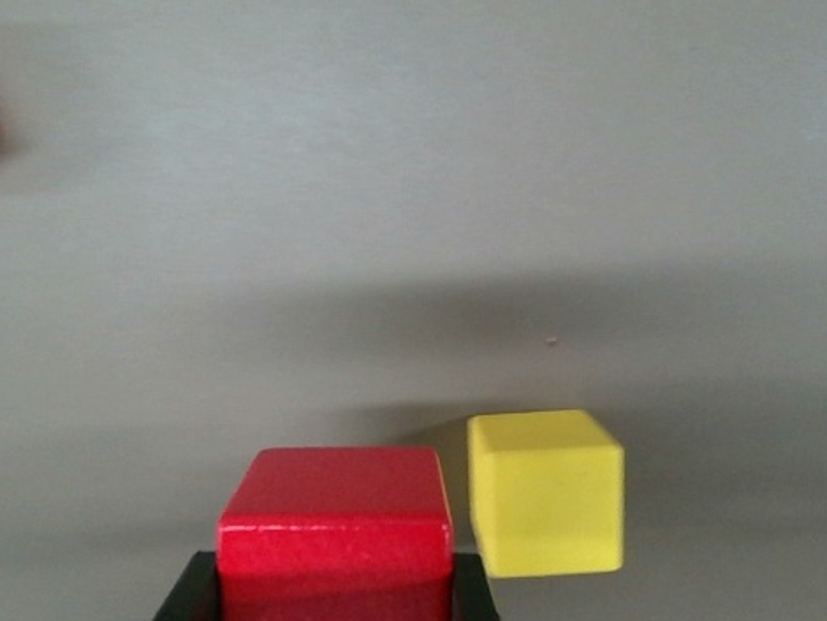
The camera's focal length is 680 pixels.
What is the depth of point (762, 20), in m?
0.266
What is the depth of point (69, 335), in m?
0.286
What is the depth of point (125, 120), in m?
0.271
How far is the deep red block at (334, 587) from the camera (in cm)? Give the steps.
Actual size ≈ 4.9 cm
Edge pixels: (220, 587), (451, 587)
Apparent size = 451 − 220 = 231 px
Depth = focal length × actual size / apparent size = 680 × 4.9 / 231 = 14.4 cm
